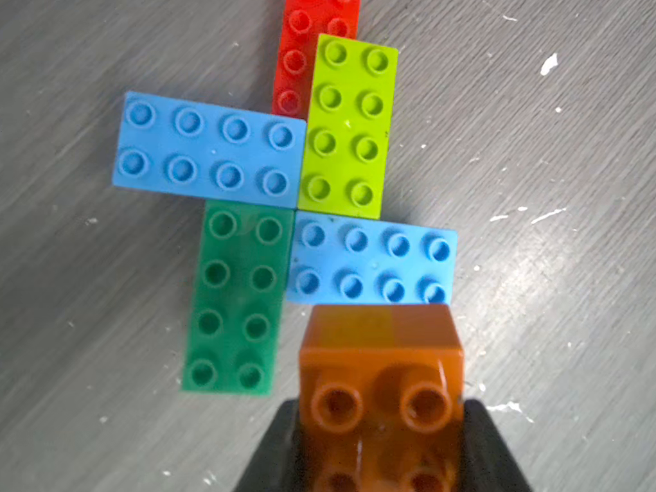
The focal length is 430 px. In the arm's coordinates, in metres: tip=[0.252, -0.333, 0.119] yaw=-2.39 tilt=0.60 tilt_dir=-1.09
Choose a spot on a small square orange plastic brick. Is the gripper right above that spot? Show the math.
Small square orange plastic brick: pixel (381, 348)
Spot straight below the gripper: (374, 428)
Gap right in the picture ≈ -0.001 m
Gap up in the picture ≈ 0.020 m
Picture right, in the arm's axes = (cos(yaw), sin(yaw)) = (cos(-2.39), sin(-2.39)) = (-0.731, -0.683)
Picture up, in the arm's axes = (-sin(yaw), cos(yaw)) = (0.683, -0.731)
Move = gap right × picture right + gap up × picture up = -0.001 × (-0.731, -0.683) + 0.020 × (0.683, -0.731) = (0.014, -0.014) m
New position = tip + move = (0.252, -0.333) + (0.014, -0.014) = (0.266, -0.347) m
Distance to move = √(0.014² + (-0.014)²) = 0.01980 m
Lined up (within 0.02 m)? 0.01980 < 0.02, so yes
